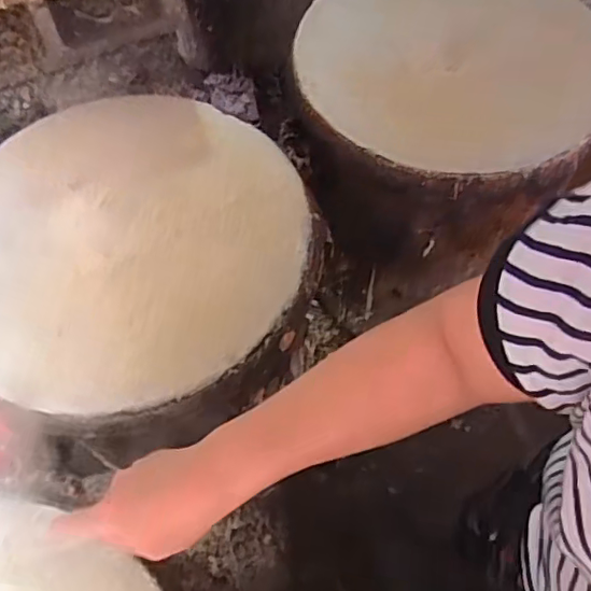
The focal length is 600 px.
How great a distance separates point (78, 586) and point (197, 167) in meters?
0.399

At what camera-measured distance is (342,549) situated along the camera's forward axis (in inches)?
46.40

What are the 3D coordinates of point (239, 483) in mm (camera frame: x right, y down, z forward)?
(-37, 125, 397)

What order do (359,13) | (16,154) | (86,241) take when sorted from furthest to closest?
(359,13) → (16,154) → (86,241)

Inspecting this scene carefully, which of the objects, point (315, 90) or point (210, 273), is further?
point (315, 90)

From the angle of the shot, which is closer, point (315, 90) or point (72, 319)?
point (72, 319)

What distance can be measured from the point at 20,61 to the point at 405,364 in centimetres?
75.3

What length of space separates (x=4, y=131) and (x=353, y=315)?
27.01 inches

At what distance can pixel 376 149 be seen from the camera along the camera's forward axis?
656 millimetres

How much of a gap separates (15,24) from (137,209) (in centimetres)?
45.6

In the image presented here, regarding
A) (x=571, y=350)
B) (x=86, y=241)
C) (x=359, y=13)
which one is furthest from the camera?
(x=359, y=13)

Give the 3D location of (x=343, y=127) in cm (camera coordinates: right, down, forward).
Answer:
(5.4, -18.6, 66.4)

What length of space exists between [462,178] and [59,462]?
50.8cm

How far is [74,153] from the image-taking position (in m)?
0.661

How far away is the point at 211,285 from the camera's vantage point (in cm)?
57.2

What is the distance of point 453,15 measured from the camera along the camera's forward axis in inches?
28.86

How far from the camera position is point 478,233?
2.451 feet

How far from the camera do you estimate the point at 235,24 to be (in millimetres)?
1322

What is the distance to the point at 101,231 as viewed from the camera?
1.960 ft

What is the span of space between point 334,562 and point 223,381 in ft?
2.574

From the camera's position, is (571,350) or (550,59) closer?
(571,350)

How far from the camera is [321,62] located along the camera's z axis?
2.279 ft

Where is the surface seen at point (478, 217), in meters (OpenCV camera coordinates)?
(0.218, -0.092, 0.713)
